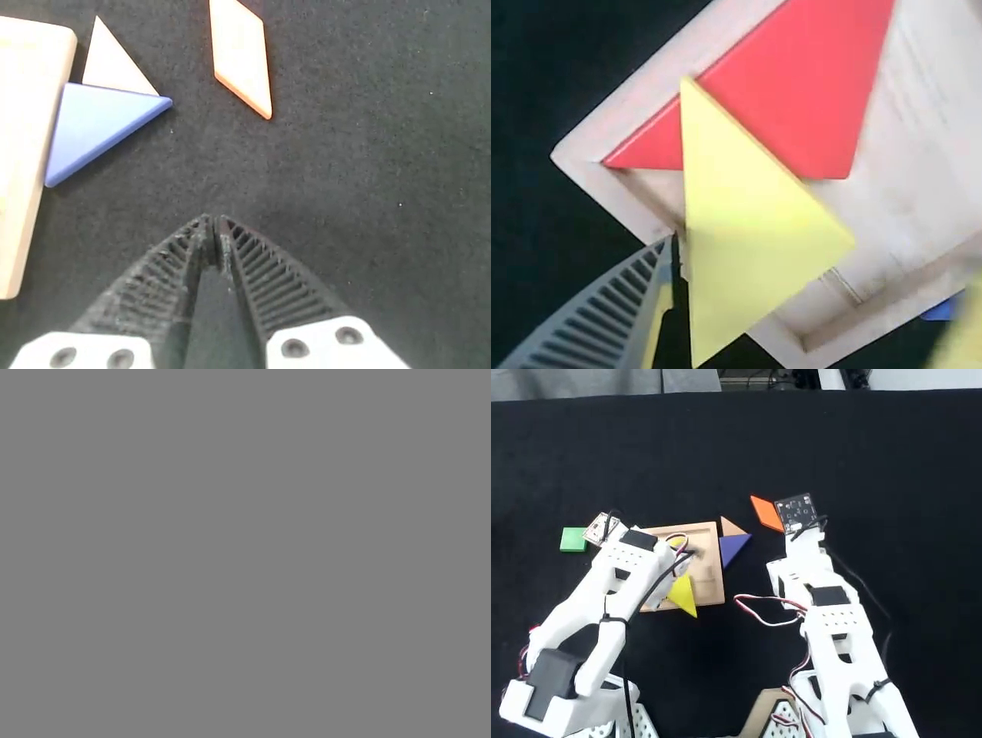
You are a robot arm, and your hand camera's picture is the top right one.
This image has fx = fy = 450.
Query: what depth is the yellow triangle located at (742, 236) at
Result: approx. 12.7 cm
Query: How much further from the camera does pixel (848, 290) appear to be than pixel (747, 282)?
Result: approx. 2.7 cm
Query: If I'm looking through this camera, how far away is the tray located at (618, 113)?
Result: approx. 12.0 cm
Query: is pixel (969, 192) more distant from the lens than pixel (604, 93)
(yes/no)
Result: yes
Query: depth of pixel (661, 0)
Result: approx. 11.2 cm
Query: Please compute the straight-line distance between the yellow triangle located at (742, 236) and the tray located at (618, 113).
Result: approx. 4.8 cm
Query: What depth does the camera see pixel (532, 189) at?
Result: approx. 12.8 cm
